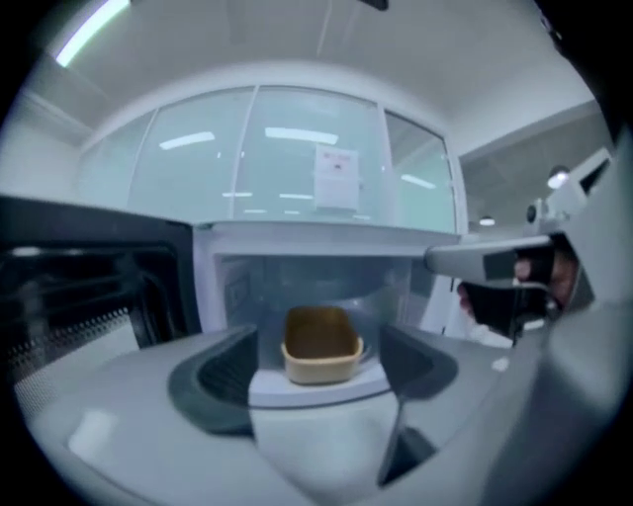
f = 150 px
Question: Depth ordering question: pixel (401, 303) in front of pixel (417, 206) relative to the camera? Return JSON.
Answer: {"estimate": true}

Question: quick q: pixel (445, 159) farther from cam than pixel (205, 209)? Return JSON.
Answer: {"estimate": true}

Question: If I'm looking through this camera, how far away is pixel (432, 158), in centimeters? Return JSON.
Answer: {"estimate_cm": 117}

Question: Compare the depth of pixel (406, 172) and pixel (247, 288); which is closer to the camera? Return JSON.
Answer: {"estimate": "pixel (247, 288)"}

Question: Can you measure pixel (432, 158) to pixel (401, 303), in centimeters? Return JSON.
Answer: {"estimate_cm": 176}

